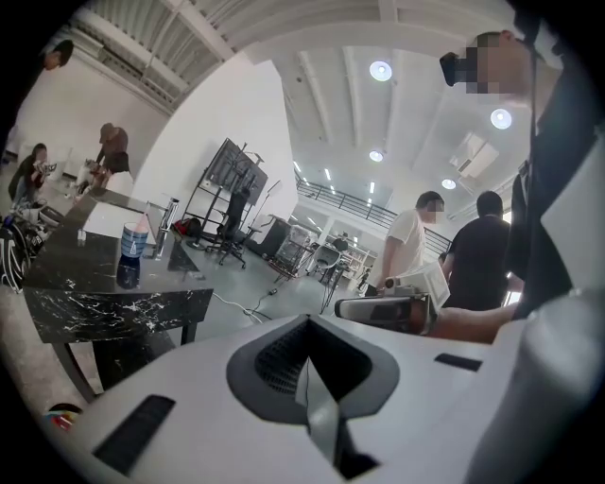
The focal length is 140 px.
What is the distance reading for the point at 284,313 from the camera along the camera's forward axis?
149.5cm

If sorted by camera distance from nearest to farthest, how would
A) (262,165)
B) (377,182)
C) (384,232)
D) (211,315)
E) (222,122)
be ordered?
(211,315), (222,122), (262,165), (384,232), (377,182)

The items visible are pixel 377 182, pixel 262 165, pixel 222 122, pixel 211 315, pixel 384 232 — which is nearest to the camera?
pixel 211 315

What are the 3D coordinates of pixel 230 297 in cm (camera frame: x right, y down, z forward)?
(-73.9, 53.5, 125.8)

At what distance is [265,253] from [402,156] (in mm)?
6791

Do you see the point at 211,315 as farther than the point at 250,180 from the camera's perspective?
No

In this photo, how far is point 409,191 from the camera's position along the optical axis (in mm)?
5907

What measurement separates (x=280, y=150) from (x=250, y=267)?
287.1 centimetres

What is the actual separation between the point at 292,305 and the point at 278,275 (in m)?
0.978

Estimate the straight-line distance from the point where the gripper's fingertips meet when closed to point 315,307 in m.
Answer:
2.163

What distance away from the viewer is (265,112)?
223.4 centimetres

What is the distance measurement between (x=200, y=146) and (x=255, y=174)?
3.415ft

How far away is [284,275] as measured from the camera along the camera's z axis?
270.5 cm

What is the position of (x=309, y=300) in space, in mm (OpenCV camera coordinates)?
(67, 937, 2236)

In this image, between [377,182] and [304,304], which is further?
[377,182]

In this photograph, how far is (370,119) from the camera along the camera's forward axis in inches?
170.45

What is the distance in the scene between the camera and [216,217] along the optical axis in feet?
8.119

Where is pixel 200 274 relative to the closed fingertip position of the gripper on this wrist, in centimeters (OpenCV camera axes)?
(-37.3, 5.7, 31.7)

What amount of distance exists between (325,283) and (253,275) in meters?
2.443

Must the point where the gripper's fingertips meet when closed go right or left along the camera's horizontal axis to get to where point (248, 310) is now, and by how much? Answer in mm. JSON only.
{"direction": "left", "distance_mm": 546}

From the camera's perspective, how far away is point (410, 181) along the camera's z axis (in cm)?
573.5

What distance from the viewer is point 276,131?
2.764 m

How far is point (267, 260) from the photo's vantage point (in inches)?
125.25

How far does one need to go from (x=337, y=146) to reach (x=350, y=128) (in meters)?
1.307

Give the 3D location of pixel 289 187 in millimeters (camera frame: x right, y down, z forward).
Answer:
(-481, -1691, 4172)

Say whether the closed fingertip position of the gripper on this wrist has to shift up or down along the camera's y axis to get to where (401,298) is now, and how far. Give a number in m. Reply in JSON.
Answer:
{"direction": "down", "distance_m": 0.024}

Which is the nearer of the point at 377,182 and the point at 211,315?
the point at 211,315
